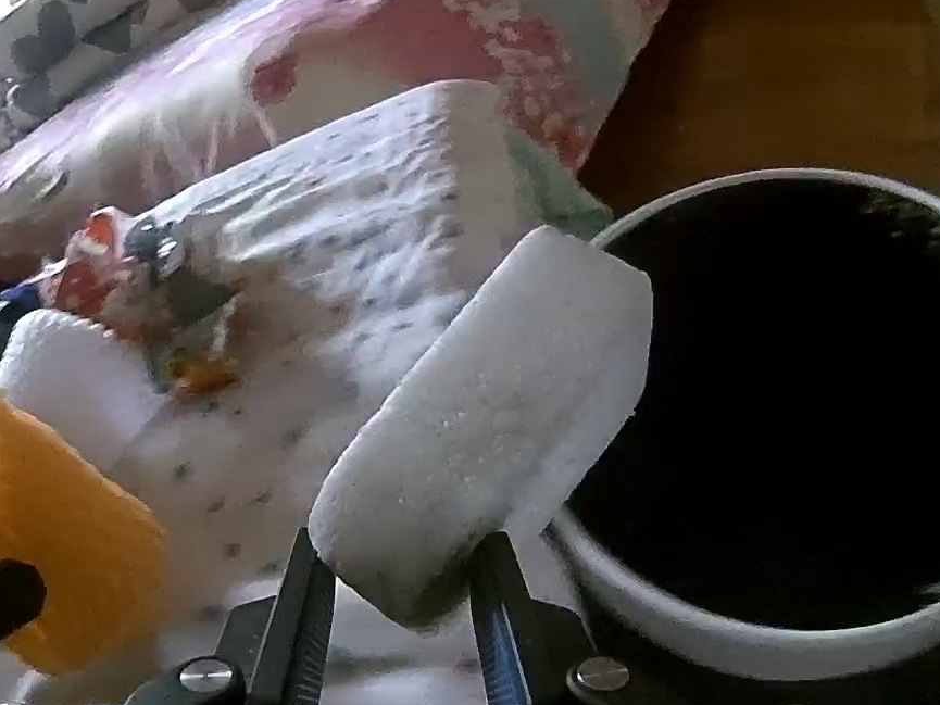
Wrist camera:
Could you tell me whether the white foam block located at column 535, row 378 would fit into a gap 7.7 cm wide? True or false?
Answer: True
